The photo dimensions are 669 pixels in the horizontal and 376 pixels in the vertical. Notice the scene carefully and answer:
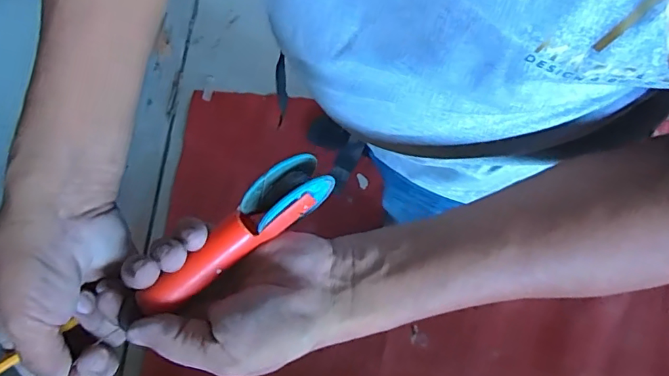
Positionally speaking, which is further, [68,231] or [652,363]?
[652,363]

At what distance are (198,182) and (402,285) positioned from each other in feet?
3.69

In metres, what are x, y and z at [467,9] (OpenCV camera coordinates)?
(0.055, -0.073, 0.201)

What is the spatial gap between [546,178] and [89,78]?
297 millimetres

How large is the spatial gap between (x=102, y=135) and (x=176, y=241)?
0.09 metres

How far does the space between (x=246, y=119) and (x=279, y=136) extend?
0.11 metres

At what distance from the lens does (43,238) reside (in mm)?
276

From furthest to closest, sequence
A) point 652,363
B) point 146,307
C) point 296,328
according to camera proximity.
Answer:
point 652,363
point 146,307
point 296,328

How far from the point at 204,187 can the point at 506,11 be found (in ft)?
4.02

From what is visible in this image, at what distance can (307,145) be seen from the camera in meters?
1.41

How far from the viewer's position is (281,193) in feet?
0.95

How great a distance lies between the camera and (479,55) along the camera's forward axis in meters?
0.22

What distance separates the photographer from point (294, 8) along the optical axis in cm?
32.6

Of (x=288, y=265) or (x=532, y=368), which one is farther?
(x=532, y=368)

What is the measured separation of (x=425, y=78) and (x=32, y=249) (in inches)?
9.26

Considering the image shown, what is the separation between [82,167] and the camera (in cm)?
29.8

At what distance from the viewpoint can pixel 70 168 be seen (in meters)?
0.29

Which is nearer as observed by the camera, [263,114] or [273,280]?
[273,280]

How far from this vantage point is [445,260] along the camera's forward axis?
291mm

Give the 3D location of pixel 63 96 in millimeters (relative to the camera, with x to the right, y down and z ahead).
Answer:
(-162, -55, 293)

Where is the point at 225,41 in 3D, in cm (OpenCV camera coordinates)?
(-30.7, -41.5, 138.7)

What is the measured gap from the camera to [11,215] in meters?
0.28

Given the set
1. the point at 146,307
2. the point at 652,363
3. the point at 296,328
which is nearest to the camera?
the point at 296,328
